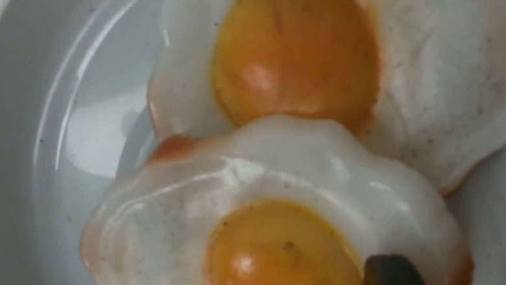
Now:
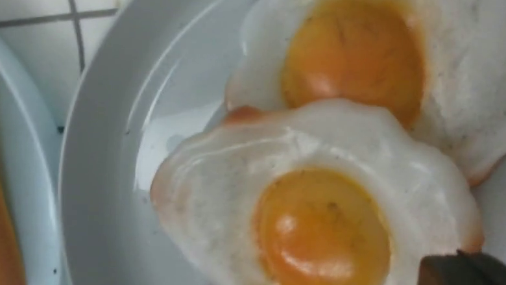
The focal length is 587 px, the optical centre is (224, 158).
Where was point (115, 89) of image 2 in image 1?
[17, 88]
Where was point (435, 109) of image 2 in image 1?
[394, 107]
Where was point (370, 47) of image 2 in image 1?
[314, 32]
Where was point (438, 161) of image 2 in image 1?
[400, 173]
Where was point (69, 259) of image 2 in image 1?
out of view
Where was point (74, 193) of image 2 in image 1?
out of view
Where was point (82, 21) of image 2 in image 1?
out of view
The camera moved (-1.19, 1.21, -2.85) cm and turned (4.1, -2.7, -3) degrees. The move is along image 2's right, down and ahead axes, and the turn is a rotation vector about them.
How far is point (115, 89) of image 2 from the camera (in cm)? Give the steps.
Match in image 1: (17, 88)
Lens distortion: small
With the camera's turn undone = (17, 88) rotated by (-4.1, 2.7, 3) degrees = (52, 121)
Shift in x = 52 - 115 = -63 px
Pixels from centre = 52 - 224 = -172 px
Depth = (focal length * move right - pixels from centre * move ahead) / shift = (587 * (-1.19) - (-172) * (-2.85)) / (-63) = (-698.53 - 490.2) / (-63) = -1188.73 / (-63) = 18.9 cm
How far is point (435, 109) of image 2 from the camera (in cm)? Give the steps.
Match in image 1: (394, 107)
Lens distortion: small
With the camera's turn undone = (394, 107) rotated by (-4.1, 2.7, 3) degrees = (425, 158)
Shift in y = 158 - 109 = 49 px
Pixels from centre = 158 - 158 = 0 px
Depth = (focal length * move down - pixels from centre * move ahead) / shift = (587 * 1.21 - 0 * (-2.85)) / 49 = (710.27 - 0) / 49 = 710.27 / 49 = 14.5 cm
